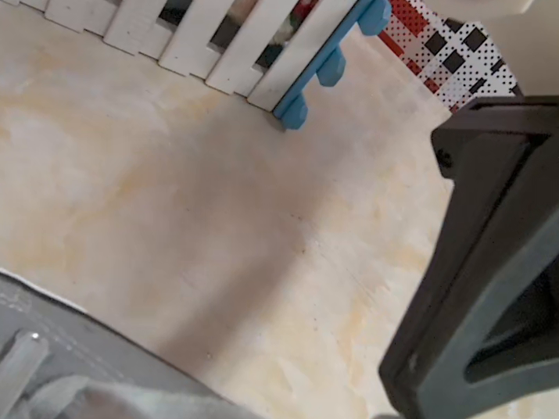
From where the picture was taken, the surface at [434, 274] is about 14.5cm away.
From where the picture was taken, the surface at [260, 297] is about 24.7cm away.
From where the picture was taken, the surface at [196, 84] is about 31.3cm away.
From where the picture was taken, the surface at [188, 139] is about 28.2cm away.
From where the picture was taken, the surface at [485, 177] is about 15.3cm away.
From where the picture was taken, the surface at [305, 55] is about 31.9cm away.
